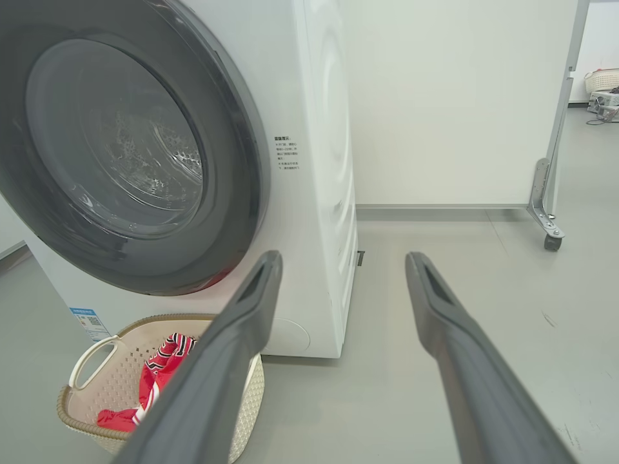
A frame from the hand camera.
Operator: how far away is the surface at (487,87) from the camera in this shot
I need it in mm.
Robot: Approximately 817 millimeters.
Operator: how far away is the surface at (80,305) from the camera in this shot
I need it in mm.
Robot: Approximately 612 millimeters.
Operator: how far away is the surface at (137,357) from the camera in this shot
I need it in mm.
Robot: Approximately 553 millimeters.
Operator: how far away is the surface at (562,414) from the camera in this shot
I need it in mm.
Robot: Approximately 429 millimeters.
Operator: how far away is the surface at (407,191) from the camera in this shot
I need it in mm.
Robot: Approximately 994 millimeters.
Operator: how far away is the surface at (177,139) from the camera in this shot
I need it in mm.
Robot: Approximately 432 millimeters.
